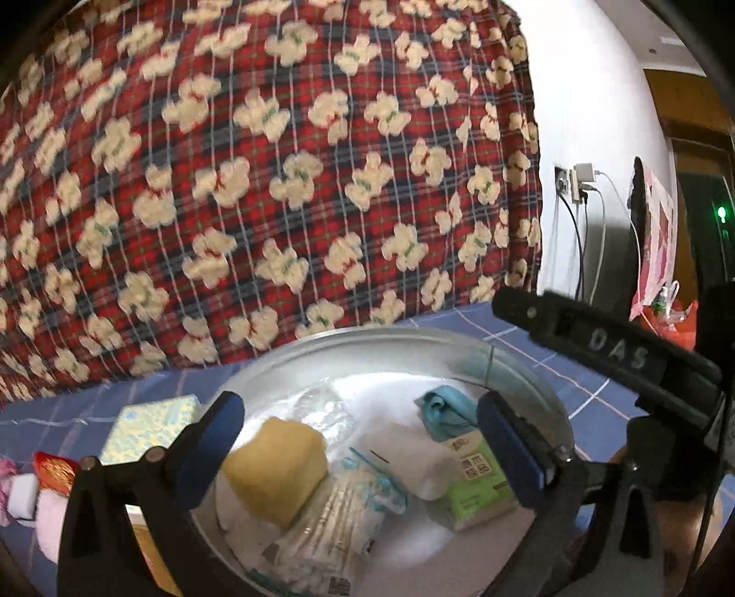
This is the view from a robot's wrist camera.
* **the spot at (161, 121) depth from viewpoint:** 21 cm.
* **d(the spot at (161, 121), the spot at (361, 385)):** 40 cm.
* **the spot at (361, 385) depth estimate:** 30 cm.
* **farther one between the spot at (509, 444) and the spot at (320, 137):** The spot at (320, 137).
